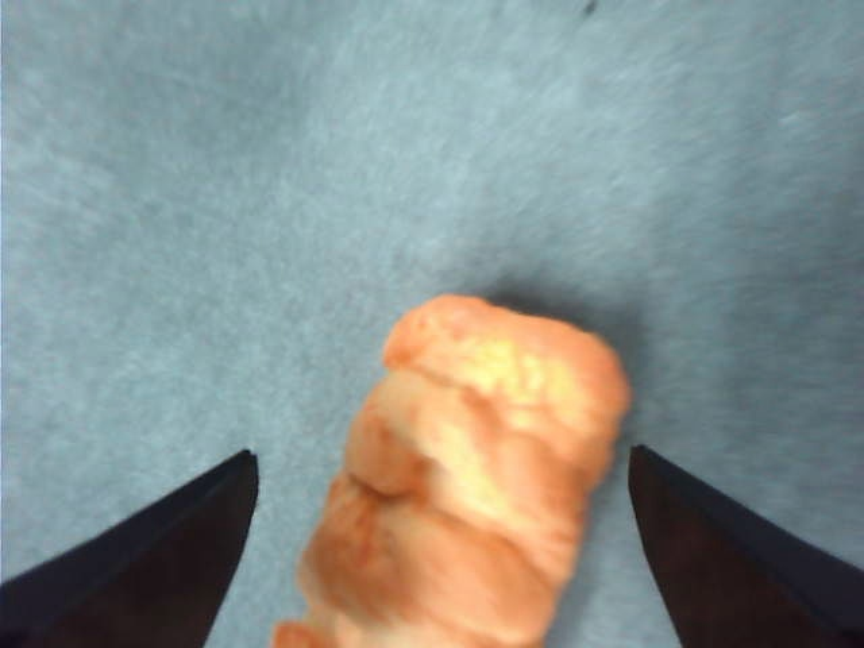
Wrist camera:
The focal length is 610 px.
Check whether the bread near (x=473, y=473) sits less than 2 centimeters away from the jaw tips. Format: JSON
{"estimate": true}
